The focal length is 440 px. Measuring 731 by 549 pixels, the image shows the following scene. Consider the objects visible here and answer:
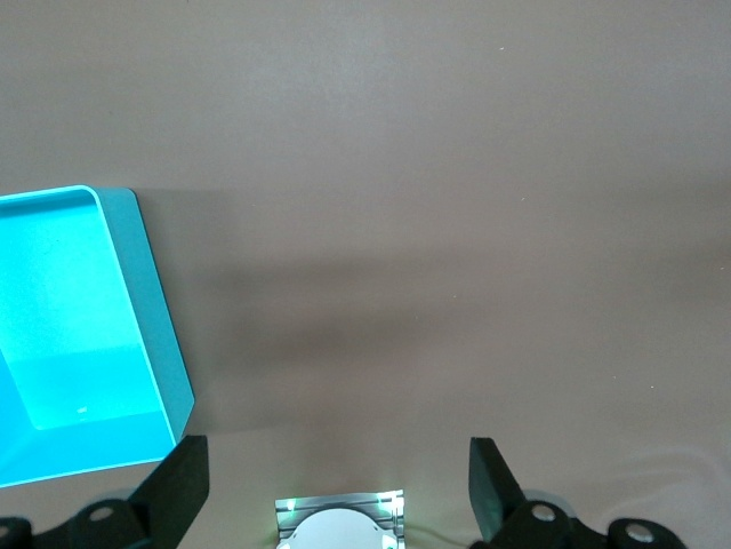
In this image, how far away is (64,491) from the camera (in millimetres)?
642

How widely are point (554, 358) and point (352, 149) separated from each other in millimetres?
410

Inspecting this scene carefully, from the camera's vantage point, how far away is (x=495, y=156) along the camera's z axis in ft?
1.81

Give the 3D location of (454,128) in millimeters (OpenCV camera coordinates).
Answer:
(104, -184, 539)

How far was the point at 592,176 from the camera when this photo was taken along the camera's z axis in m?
0.57

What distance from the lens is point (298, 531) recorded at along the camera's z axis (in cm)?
66.2

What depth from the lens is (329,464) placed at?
66.3 centimetres

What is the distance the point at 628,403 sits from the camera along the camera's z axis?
0.67m

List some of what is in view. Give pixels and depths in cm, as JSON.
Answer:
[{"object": "bin", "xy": [154, 309], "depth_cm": 53.0}]

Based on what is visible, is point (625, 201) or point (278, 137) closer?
point (278, 137)

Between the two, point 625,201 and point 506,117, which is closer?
point 506,117

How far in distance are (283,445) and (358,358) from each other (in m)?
0.17

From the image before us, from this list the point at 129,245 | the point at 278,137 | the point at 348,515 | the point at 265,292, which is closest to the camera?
the point at 129,245

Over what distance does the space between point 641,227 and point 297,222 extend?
458mm

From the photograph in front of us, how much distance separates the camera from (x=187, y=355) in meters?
0.60

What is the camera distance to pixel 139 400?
23.93 inches

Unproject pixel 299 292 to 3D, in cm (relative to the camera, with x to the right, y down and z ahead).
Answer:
(-9.1, 1.7, 58.2)

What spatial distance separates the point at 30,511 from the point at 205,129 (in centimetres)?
61.4
